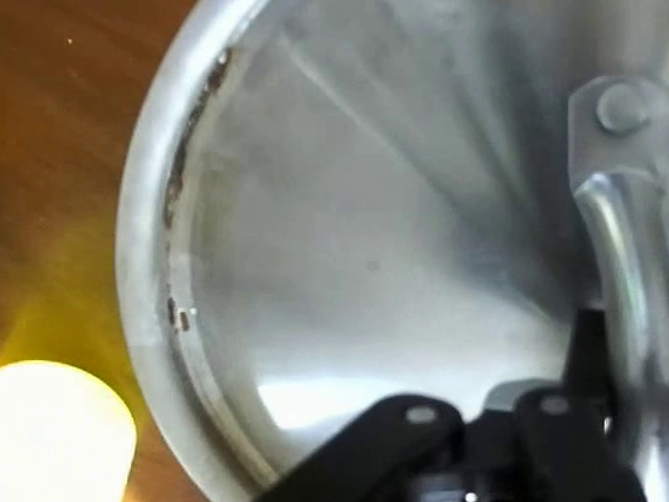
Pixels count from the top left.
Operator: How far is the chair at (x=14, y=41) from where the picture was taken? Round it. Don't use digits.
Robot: chair not visible
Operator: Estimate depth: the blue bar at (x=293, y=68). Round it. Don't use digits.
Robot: not in view
